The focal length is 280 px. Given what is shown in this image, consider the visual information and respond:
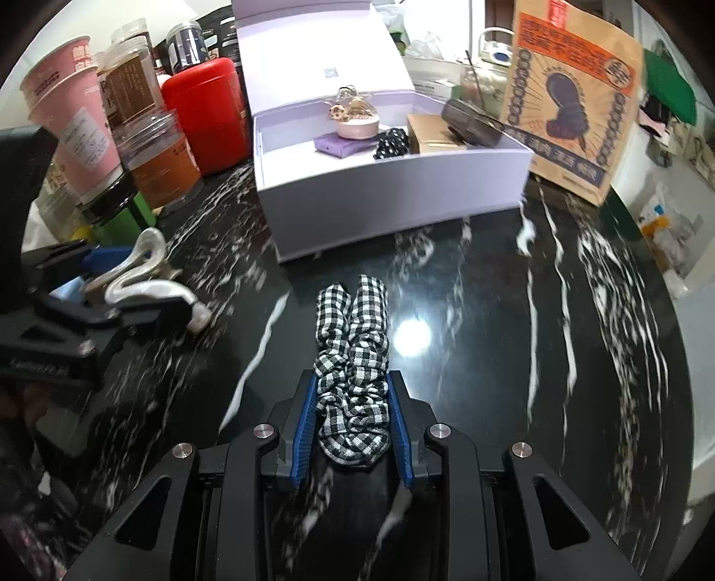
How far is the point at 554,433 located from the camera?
0.104 metres

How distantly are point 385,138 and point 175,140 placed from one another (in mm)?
229

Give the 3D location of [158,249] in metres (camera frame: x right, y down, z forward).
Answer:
(-0.136, -0.039, 0.156)

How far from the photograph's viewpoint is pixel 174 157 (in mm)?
219

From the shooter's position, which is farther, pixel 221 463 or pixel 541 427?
pixel 541 427

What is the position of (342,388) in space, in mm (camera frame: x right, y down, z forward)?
(-4, 34, 108)

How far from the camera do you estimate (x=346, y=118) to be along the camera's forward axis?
0.252m

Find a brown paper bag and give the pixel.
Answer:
[576,90]

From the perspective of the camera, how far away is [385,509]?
0.097m

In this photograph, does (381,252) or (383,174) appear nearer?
(383,174)

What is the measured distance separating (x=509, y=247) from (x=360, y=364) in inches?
5.99

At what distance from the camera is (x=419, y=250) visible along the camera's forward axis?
185 mm

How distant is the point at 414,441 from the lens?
0.073 m

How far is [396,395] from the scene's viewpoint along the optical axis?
0.321 feet

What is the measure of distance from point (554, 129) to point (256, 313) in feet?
1.127

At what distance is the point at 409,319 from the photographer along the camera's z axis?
154mm

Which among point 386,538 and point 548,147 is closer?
point 386,538

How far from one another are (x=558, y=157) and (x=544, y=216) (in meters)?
0.097

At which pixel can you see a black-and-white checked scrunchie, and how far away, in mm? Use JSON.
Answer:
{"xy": [352, 357], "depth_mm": 114}
